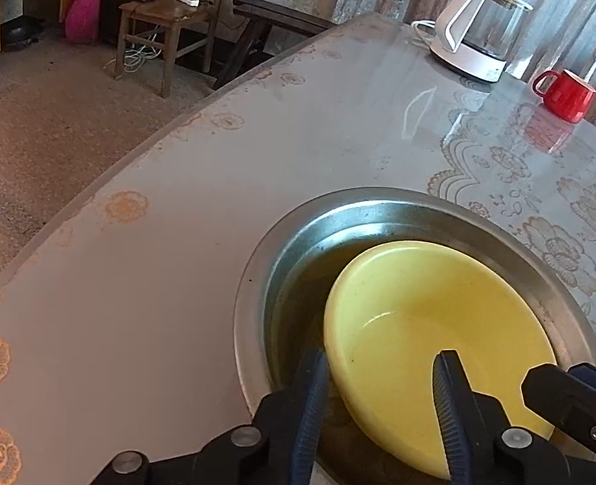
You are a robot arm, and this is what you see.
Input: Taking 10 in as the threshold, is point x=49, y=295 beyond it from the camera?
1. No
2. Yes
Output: 1
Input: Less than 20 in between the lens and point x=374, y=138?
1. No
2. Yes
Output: 2
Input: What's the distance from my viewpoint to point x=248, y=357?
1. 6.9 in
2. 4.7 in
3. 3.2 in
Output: 2
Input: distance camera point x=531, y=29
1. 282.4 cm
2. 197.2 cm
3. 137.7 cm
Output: 3
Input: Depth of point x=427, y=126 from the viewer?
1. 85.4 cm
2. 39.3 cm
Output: 2
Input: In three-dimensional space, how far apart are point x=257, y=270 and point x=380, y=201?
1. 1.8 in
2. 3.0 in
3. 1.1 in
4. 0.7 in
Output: 2
